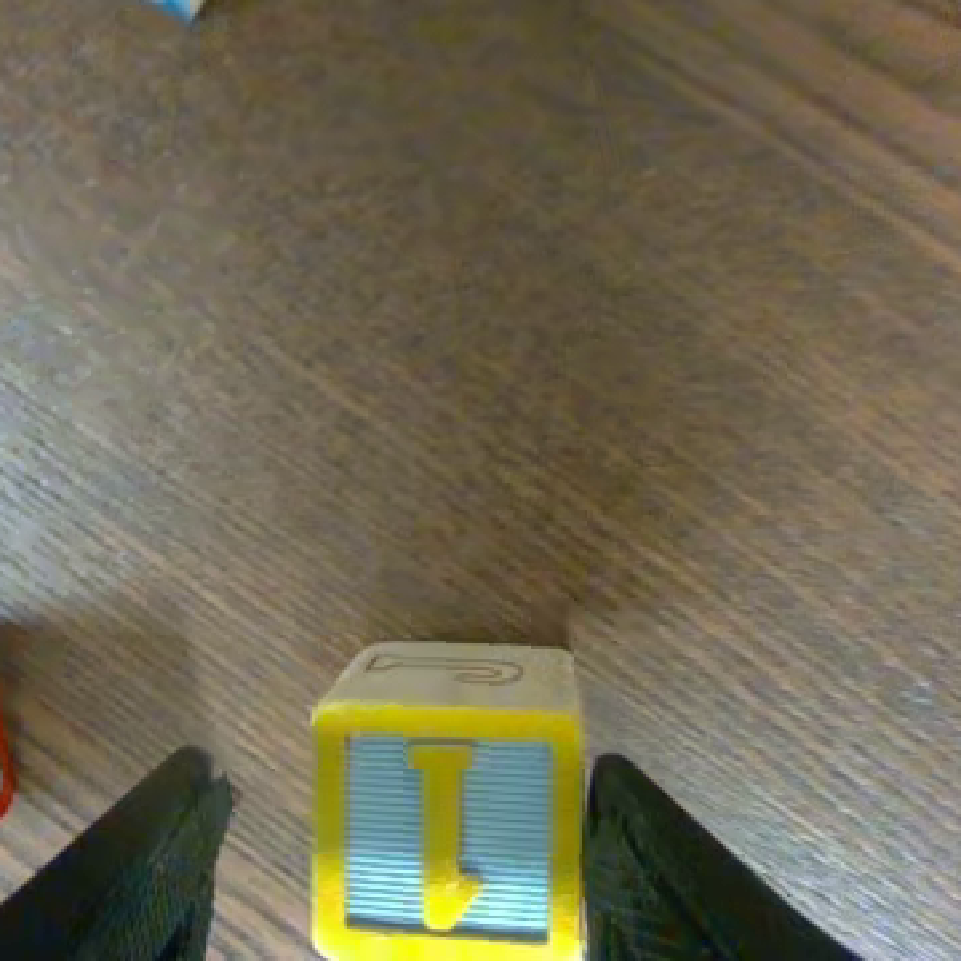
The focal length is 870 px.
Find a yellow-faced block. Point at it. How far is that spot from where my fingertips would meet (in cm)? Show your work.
Where the fingertips would meet: at (393, 796), depth ~ 9.5 cm
Yellow-faced block: at (447, 719), depth ~ 9.3 cm
Forward = object depth - fingertip depth = 9.3 - 9.5 = -0.2 cm
Right of the fingertips ~ 0.6 cm
Down from the fingertips ~ -0.9 cm
Distance = sqrt(forward**2 + right**2 + down**2) = sqrt((-0.2)**2 + 0.6**2 + (-0.9)**2) = 1.1 cm
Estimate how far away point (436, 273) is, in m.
0.123
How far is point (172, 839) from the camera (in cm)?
7.6
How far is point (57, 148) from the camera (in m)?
0.131
